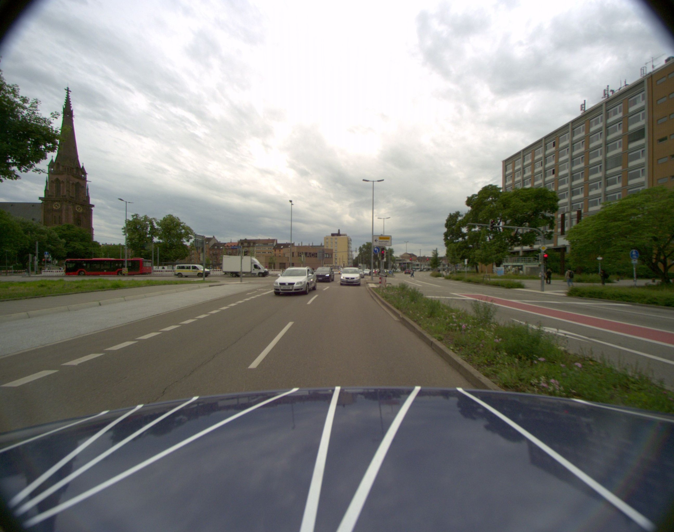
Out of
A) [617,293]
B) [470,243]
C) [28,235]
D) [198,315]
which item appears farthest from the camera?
[28,235]

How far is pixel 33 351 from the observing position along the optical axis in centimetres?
499

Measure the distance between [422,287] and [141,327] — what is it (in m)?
20.2

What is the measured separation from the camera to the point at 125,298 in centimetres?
1066

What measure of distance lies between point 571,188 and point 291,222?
68.2m

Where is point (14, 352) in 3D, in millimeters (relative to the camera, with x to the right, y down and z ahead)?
(-6698, 1727, 4891)

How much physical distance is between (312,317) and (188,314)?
185 inches

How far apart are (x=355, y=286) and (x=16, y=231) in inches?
3886

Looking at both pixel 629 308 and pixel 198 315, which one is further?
pixel 629 308

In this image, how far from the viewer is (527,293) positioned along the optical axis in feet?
59.0

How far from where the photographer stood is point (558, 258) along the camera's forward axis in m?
44.5

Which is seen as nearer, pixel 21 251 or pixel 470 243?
pixel 470 243

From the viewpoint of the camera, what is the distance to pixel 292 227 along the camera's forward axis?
3978 centimetres

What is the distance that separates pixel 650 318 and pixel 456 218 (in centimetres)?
5273

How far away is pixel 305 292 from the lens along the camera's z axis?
12.1 metres

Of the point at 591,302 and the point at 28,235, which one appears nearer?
the point at 591,302

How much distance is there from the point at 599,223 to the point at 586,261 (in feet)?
13.5

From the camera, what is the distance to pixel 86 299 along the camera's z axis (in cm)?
1012

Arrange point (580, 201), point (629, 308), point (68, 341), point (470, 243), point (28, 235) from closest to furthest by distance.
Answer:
point (68, 341), point (629, 308), point (470, 243), point (580, 201), point (28, 235)

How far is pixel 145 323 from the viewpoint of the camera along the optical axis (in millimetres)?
7445

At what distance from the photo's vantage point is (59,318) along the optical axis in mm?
7632

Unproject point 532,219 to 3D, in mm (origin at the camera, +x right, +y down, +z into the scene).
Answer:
(38519, -9819, 46900)

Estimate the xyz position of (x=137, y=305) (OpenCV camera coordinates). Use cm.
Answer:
(-854, 155, 1004)
